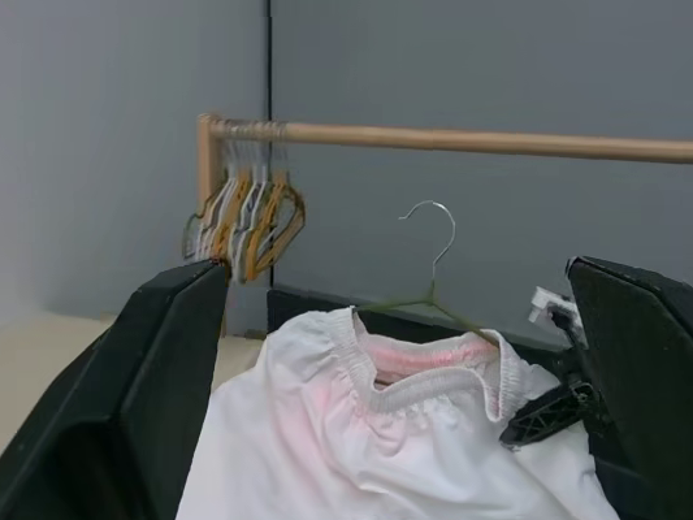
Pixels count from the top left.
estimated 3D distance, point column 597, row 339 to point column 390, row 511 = 12.7 inches
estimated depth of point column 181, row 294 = 3.1 inches
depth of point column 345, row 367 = 16.5 inches
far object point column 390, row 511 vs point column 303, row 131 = Point column 303, row 131
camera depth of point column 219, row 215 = 25.9 inches
